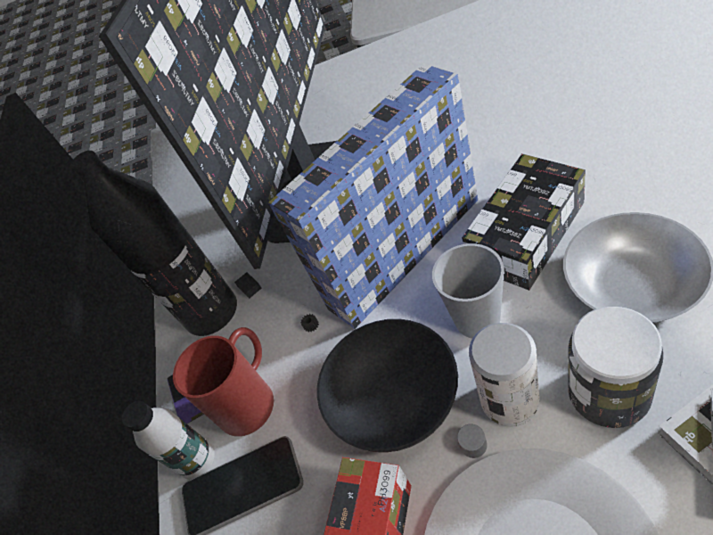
**Give the depth of the spot at pixel x=533, y=12 relative to the camera. Give it in mm. Roughly is fine.**
The camera is 1130 millimeters from the spot at pixel x=533, y=12.

**Out of the mug at x=237, y=394 and the jar at x=614, y=366, which is closer in?**
It's the jar.

**which of the spot at pixel x=560, y=198 and the spot at pixel x=708, y=406 does the camera see from farther away**
That's the spot at pixel x=560, y=198.

**What is the true 3D distance from the jar at x=614, y=366 to the cup at x=471, y=281 (mm)? Roughly is fine.**
Just about 228 millimeters.

